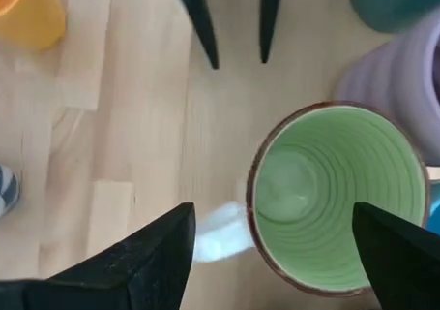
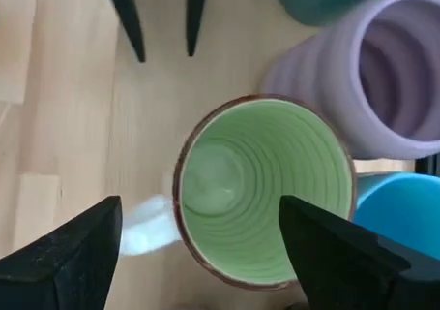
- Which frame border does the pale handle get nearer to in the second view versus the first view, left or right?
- Left
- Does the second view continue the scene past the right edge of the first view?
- Yes
